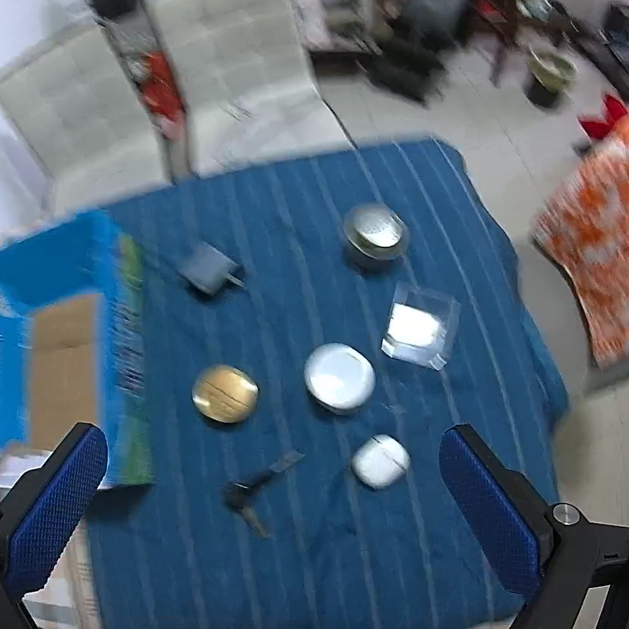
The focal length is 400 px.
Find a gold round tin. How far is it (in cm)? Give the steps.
Position in the image: (224, 394)
Opposite edges: (194, 384), (255, 405)
Size in pixels = √((255 - 194)² + (405 - 384)²) = 65 px
Real size ≈ 7.2 cm
Distance from the camera = focal length × real size / size in pixels = 400 × 7.2 / 65 = 44.3 cm
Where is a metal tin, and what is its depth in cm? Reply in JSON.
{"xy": [374, 235], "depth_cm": 44.2}
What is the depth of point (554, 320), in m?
0.726
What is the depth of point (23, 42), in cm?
111.7
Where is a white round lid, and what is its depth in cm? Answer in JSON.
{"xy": [338, 378], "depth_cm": 40.7}
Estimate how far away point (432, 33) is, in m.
1.248
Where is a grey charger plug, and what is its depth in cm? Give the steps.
Position in the image: (207, 265)
Opposite edges: (187, 257), (233, 287)
Size in pixels = √((233 - 187)² + (287 - 257)²) = 55 px
Real size ≈ 7.0 cm
Distance from the camera = focal length × real size / size in pixels = 400 × 7.0 / 55 = 50.9 cm
